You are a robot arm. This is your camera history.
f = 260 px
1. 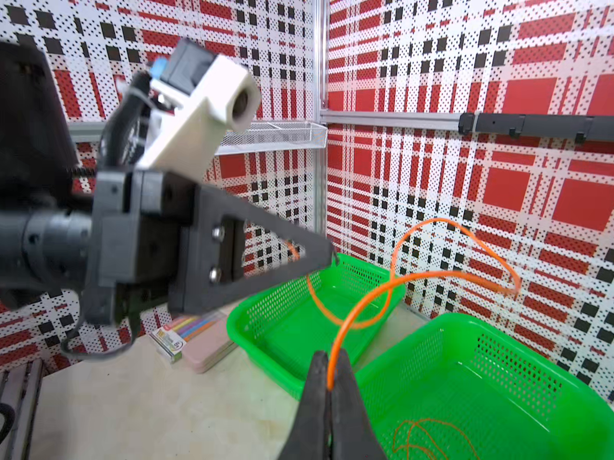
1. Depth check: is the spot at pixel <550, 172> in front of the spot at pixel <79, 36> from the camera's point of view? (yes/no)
Yes.
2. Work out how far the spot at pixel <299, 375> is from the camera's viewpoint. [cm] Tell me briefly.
Looks like 51.5cm.
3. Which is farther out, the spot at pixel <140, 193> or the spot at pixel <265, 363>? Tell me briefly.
the spot at pixel <265, 363>
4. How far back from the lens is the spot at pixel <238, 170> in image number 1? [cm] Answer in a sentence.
I'd say 71.4cm.
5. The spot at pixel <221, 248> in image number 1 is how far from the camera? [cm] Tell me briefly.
Around 14.6cm.
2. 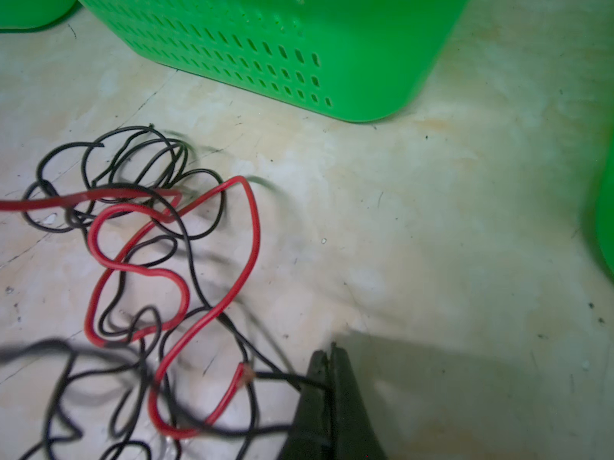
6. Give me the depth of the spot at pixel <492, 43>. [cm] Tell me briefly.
14.1cm.
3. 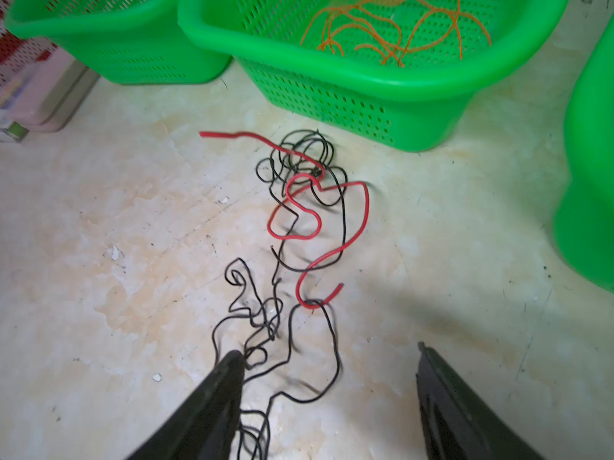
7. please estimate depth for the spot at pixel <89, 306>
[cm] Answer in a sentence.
It's roughly 25.1cm from the lens.
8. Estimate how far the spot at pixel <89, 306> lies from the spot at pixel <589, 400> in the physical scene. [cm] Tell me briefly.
About 37.0cm apart.
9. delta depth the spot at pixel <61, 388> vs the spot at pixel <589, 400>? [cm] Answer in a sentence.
The gap is 10.0cm.
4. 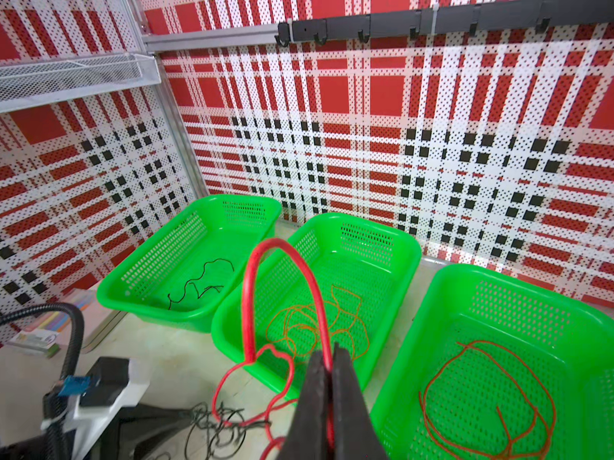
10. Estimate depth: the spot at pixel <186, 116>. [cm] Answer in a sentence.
The depth is 81.0cm.
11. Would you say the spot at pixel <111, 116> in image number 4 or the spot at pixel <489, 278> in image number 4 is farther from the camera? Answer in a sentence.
I'd go with the spot at pixel <111, 116> in image number 4.
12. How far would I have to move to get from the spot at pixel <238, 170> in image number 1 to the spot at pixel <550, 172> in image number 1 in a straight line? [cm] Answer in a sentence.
It comes to 67.7cm.
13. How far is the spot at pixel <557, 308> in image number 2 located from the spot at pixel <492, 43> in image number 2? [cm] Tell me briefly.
Roughly 14.0cm in a straight line.
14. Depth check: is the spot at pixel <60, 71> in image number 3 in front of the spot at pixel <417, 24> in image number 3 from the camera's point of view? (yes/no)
No.
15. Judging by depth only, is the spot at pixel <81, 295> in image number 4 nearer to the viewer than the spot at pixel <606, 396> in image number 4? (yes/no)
No.
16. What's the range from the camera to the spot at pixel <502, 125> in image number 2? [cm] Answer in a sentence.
Its depth is about 12.2cm.
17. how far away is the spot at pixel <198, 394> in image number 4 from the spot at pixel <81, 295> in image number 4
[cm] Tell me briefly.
Around 40.0cm, point to point.
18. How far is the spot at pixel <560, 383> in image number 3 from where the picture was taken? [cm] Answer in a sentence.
That's 13.3cm.
